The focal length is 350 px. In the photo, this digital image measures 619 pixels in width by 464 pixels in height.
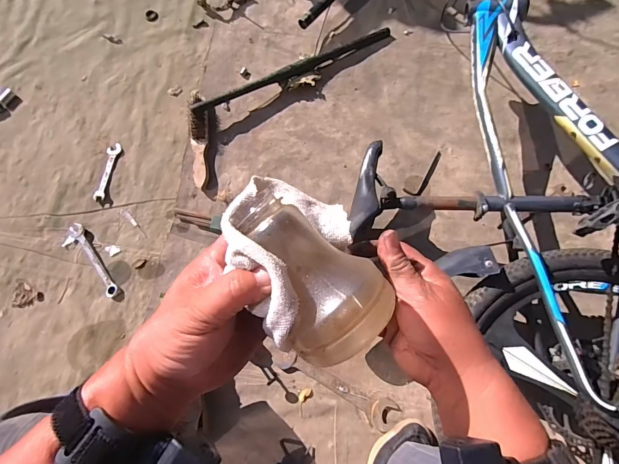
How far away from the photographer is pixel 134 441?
0.22 metres

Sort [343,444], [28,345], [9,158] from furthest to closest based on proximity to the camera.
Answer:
1. [9,158]
2. [28,345]
3. [343,444]

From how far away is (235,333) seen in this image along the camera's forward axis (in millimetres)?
244

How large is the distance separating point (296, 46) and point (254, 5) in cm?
17.8

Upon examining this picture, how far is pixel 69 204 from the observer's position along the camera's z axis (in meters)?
0.83

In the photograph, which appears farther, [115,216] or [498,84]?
[498,84]

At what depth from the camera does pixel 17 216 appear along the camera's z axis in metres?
0.82

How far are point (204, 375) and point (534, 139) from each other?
3.174 ft

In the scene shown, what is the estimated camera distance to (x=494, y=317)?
639 millimetres

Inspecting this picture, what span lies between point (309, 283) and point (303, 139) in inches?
27.37

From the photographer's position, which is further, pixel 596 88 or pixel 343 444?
pixel 596 88

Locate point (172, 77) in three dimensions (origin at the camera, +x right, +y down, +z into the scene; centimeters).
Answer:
(-36.1, -40.7, 91.4)

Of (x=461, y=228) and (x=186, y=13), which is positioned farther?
(x=186, y=13)

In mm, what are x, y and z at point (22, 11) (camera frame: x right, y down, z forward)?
(-797, -611, 962)

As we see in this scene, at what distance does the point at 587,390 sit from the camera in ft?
1.72

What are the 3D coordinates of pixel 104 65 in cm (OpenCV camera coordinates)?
(-54.5, -44.3, 92.2)

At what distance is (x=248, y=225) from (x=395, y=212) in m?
0.64

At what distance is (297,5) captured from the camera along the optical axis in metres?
0.97

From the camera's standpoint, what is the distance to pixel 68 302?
2.552 ft

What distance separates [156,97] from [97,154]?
0.680 feet

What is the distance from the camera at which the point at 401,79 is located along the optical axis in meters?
0.91

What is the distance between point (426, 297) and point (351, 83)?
2.535 ft

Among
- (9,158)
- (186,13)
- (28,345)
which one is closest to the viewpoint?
(28,345)
